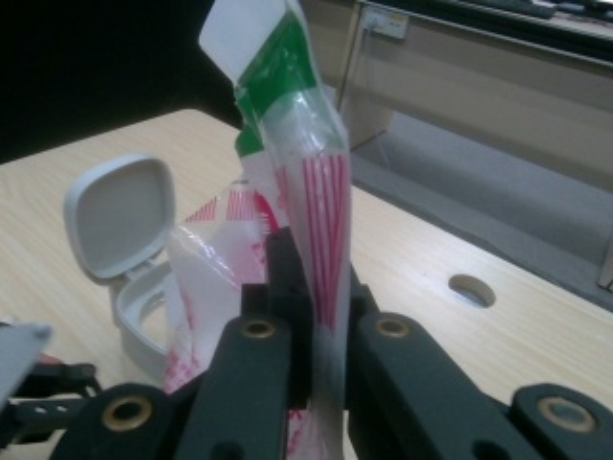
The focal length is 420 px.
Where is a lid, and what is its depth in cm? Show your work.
Position in the image: (117, 206)
Edges: (69, 240), (172, 189)
Size in the image = √((172 − 69)² + (240 − 189)²) = 115 px
Actual size ≈ 7.6 cm
Depth = focal length × actual size / size in the image = 420 × 7.6 / 115 = 27.8 cm
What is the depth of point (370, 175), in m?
1.998
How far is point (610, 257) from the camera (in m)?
1.580
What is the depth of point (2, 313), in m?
0.367
